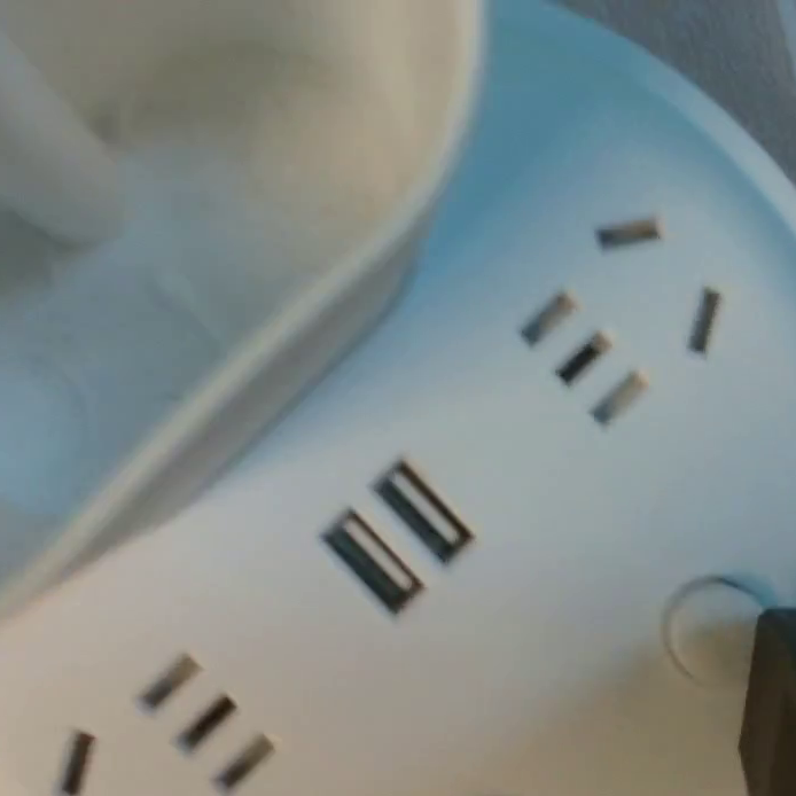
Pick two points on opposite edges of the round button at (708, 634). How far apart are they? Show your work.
True span ≈ 1.2 cm
Edge pixels: (698, 683), (721, 579)
Apparent span = sqrt((721 - 698)^2 + (683 - 579)^2) = 107 px
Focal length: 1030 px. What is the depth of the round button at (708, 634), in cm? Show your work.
Distance from the camera = focal length * true span / apparent span = 1030 * 1.2 / 107 = 11.6 cm
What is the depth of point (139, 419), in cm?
11.7
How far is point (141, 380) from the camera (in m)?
0.116
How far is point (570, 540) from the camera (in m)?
0.113
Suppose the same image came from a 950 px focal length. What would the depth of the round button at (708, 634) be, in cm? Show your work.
Distance from the camera = focal length * true span / apparent span = 950 * 1.2 / 107 = 10.7 cm
